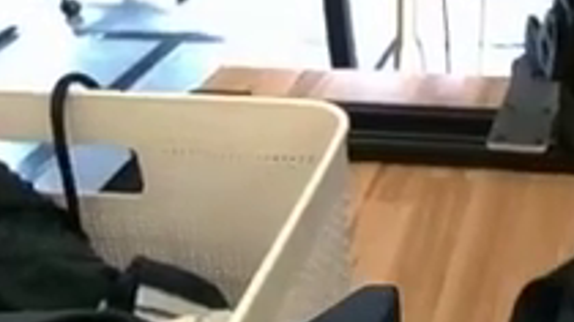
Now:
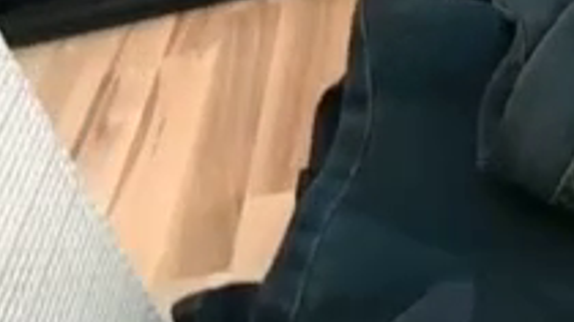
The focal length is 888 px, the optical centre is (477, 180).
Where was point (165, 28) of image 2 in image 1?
[367, 174]
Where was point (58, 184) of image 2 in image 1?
hidden
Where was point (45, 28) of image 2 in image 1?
hidden
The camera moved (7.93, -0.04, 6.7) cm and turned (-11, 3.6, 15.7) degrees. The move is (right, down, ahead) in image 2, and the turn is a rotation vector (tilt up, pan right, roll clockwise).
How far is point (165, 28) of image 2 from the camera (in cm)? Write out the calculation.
Match in image 1: (367, 174)
Lens distortion: small
Corrected for the turn = (367, 174) rotated by (11, -3.6, -15.7) degrees = (287, 41)
Disparity in x = 287 - 165 = 122 px
Pixels from centre = 287 - 477 = -190 px
Depth = (focal length × move right - pixels from centre × move ahead) / disparity = (888 × 7.93 - (-190) × 6.7) / 122 = (7041.84 - (-1273)) / 122 = 8314.84 / 122 = 68.2 cm
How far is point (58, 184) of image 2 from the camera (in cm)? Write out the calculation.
Match in image 1: hidden, so can't triangulate
Depth by eye ≈ 32.3 cm
